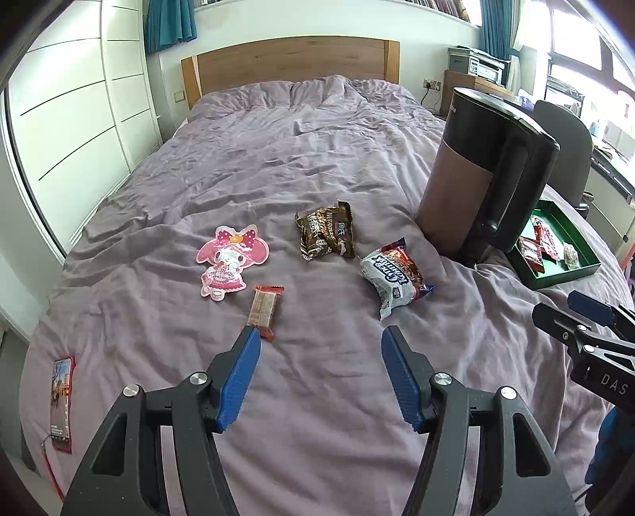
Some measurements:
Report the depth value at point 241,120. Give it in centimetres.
About 84.0 cm from the camera.

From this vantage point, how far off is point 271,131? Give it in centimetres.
It's roughly 65.5 cm from the lens.

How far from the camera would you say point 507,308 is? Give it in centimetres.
That's 23.5 cm.

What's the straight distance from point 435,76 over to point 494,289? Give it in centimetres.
Approximately 207.1 cm.

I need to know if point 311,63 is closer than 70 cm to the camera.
No

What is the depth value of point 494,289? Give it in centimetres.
Estimated at 25.5 cm.

